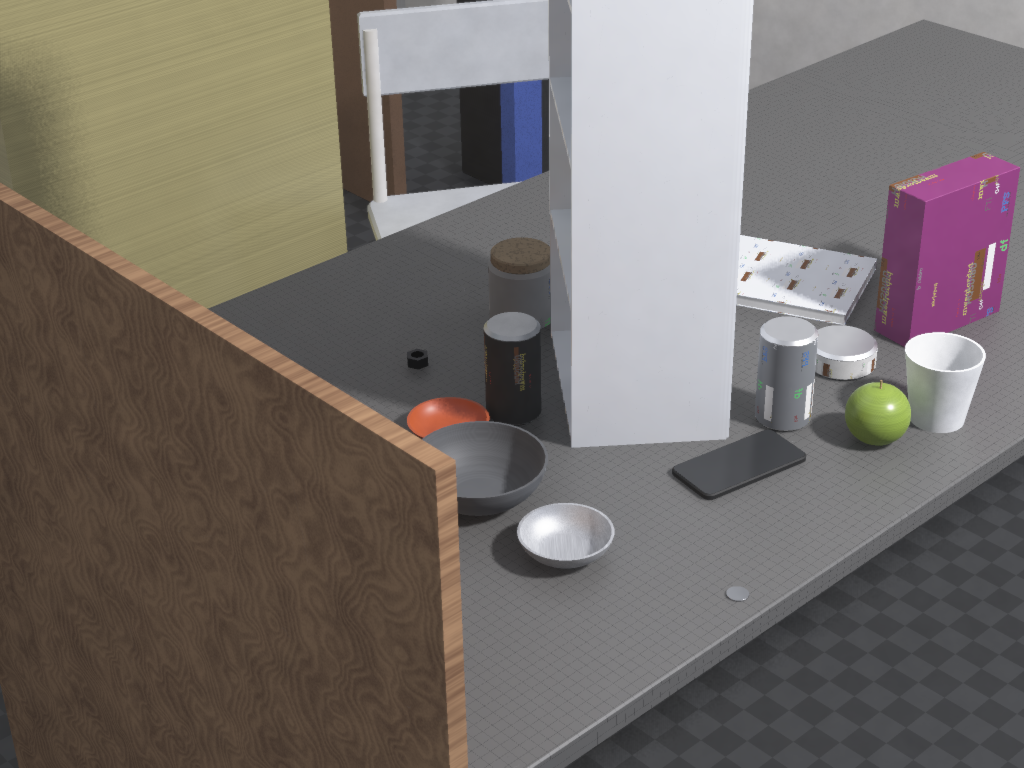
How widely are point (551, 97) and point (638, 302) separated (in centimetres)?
30.5

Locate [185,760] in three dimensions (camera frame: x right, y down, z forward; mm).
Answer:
(-360, 415, 1917)

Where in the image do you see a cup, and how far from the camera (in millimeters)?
[941,379], 1973 millimeters

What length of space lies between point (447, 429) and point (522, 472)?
0.322ft

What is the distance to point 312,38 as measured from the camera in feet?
10.633

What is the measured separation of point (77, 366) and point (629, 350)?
604 mm

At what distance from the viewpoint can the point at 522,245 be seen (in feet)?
7.318

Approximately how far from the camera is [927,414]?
2.012 metres

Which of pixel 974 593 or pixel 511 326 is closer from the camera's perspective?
pixel 511 326

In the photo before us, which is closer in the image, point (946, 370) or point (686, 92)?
point (686, 92)

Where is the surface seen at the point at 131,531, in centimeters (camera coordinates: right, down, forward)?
(-39.2, 15.2, 179.2)

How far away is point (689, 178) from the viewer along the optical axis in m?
1.843

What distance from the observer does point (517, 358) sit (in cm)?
199.9

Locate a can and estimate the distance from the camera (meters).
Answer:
[513,368], 2.006 meters

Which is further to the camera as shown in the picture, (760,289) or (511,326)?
(760,289)

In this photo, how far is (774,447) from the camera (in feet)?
6.524

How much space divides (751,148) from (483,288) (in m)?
0.613

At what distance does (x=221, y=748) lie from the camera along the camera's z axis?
1826mm

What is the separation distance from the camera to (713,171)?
1.841 meters
